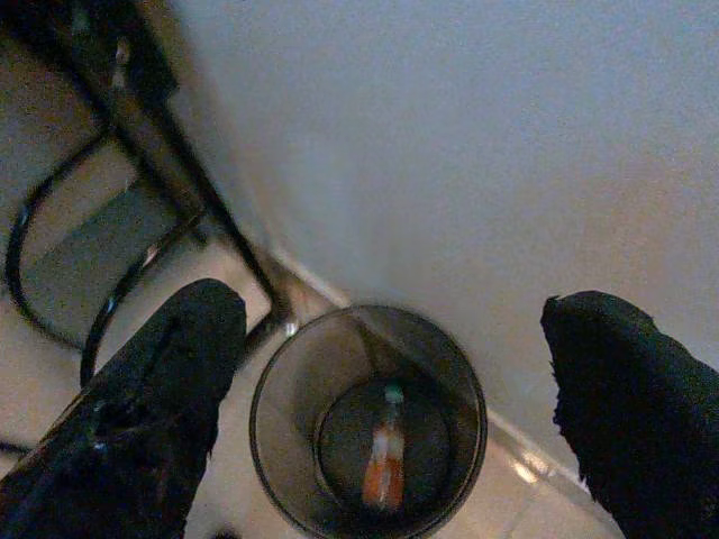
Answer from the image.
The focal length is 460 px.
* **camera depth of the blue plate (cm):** not in this picture
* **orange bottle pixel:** (383, 462)
